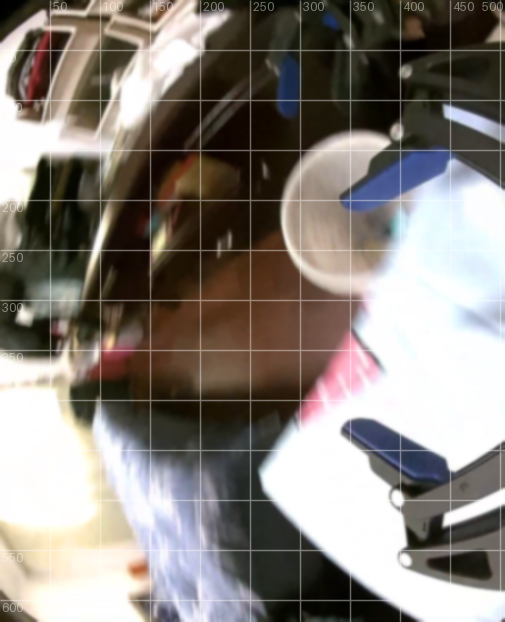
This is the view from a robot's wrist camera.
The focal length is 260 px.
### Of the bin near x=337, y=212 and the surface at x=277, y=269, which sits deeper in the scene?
the surface at x=277, y=269

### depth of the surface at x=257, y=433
51.6 cm

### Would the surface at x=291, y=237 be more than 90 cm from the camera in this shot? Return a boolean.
false

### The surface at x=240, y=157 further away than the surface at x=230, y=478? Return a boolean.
true

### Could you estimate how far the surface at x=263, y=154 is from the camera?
49.2 cm

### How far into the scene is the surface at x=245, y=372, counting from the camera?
108.6 cm

